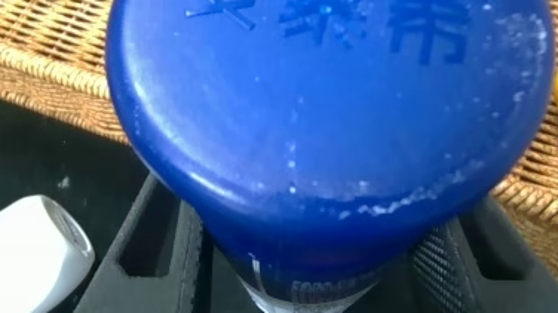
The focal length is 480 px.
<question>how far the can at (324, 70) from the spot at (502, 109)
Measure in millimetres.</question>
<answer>That's roughly 21 millimetres.</answer>
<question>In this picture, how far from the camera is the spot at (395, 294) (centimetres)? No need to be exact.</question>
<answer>Depth: 20 centimetres.</answer>
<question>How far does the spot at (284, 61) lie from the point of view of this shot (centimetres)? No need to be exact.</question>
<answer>6 centimetres from the camera.</answer>
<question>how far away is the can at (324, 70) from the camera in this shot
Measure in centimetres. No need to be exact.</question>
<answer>Around 6 centimetres.</answer>
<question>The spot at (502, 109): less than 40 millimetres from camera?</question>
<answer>No.</answer>
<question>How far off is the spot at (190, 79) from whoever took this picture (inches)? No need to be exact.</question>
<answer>Roughly 2 inches.</answer>
